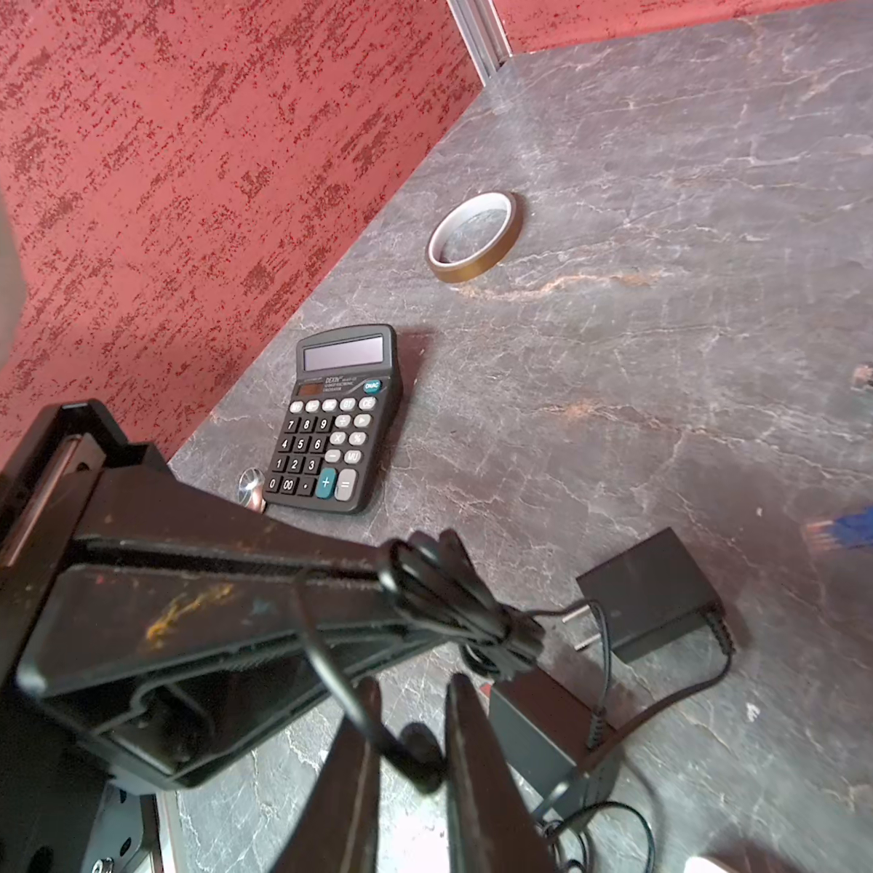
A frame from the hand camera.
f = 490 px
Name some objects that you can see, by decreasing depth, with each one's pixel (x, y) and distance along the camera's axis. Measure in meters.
1. brown tape roll: [481, 261], 0.423 m
2. black calculator: [340, 409], 0.403 m
3. black power adapter: [651, 594], 0.214 m

